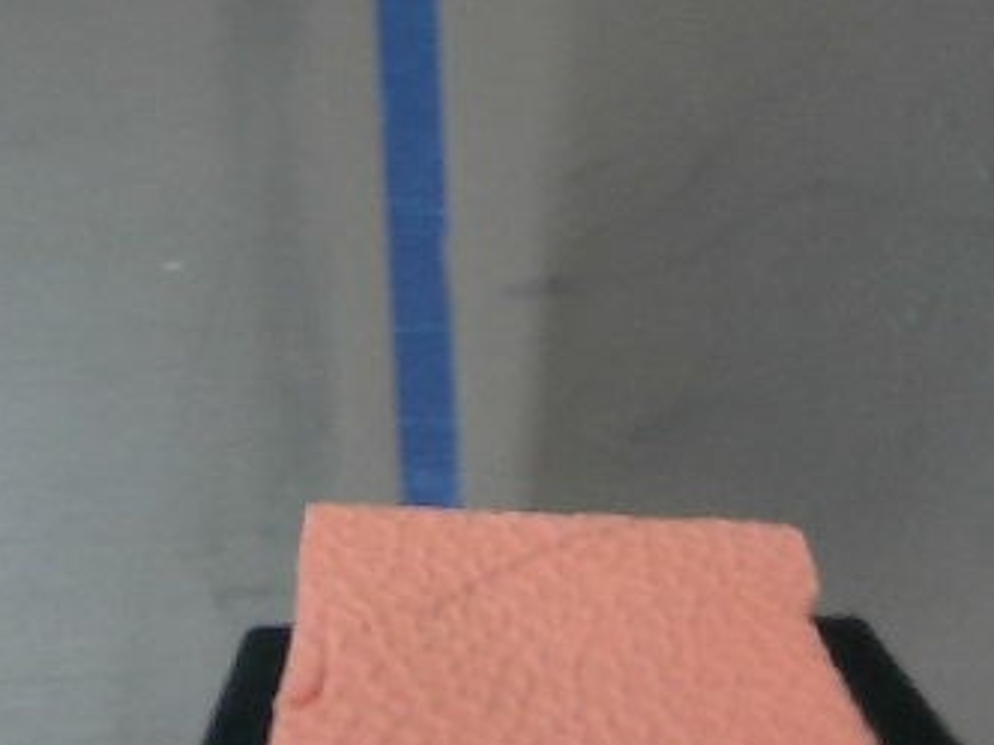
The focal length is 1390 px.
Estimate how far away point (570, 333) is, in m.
0.230
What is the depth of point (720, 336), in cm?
23.0
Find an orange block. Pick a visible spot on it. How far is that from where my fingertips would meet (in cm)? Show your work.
Where the fingertips would meet: pixel (553, 693), depth: about 16.0 cm
Orange block: pixel (540, 710), depth: about 12.0 cm
Forward = object depth - fingertip depth = 12.0 - 16.0 = -4.0 cm
Right of the fingertips: about -0.4 cm
Down from the fingertips: about -1.3 cm
Total distance = sqrt(forward^2 + right^2 + down^2) = sqrt((-4.0)^2 + (-0.4)^2 + (-1.3)^2) = 4.2 cm
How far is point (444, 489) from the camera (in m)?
0.235
